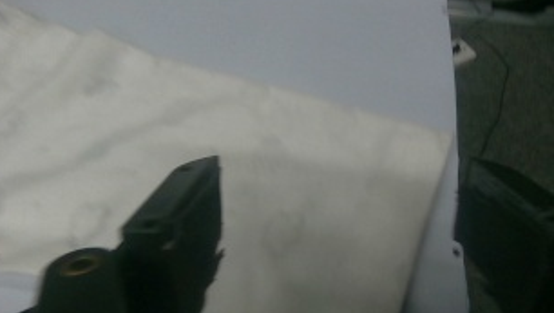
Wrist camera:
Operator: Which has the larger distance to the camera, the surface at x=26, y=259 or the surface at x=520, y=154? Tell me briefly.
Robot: The surface at x=520, y=154 is the farther one.
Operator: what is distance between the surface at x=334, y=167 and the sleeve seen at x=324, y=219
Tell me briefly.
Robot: About 2.1 cm.
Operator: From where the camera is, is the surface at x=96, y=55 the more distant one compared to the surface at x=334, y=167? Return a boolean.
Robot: True
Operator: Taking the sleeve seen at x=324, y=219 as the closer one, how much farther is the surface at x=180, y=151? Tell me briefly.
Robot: The surface at x=180, y=151 sits 2.1 cm further back.
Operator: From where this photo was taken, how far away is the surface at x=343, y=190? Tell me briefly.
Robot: About 13.7 cm from the camera.
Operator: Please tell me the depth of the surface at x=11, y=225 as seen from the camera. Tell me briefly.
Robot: About 14.2 cm from the camera.
